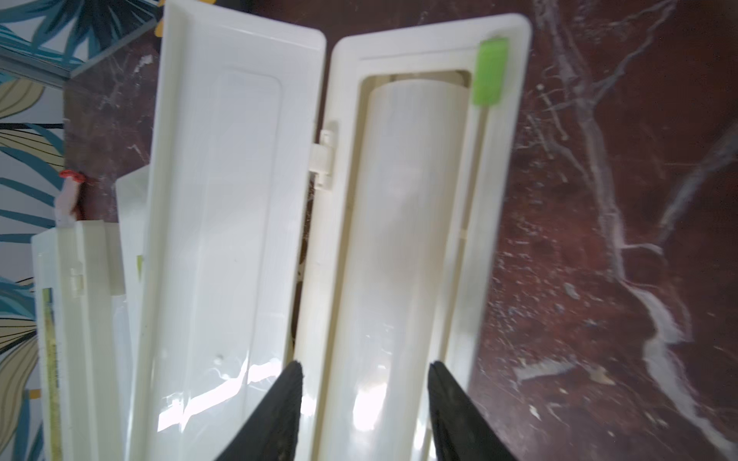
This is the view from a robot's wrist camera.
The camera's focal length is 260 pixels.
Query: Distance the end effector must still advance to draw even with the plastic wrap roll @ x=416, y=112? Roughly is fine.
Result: 7 cm
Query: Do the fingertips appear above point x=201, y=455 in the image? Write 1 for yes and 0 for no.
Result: 1
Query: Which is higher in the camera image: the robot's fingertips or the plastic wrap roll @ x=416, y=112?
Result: the plastic wrap roll @ x=416, y=112
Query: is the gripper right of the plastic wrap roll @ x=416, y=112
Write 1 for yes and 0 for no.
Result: 0
